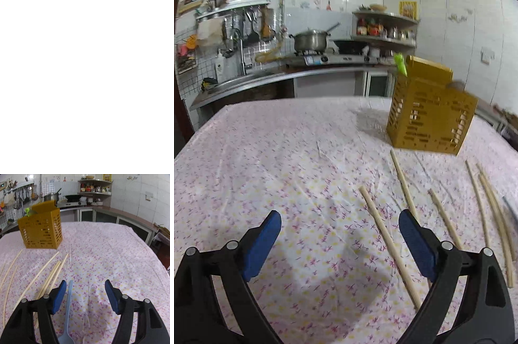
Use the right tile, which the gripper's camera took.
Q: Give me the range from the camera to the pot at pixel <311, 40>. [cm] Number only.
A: 83.9
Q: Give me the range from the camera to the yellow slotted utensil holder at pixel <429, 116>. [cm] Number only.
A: 23.6
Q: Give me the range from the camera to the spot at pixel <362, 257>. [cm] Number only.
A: 14.3
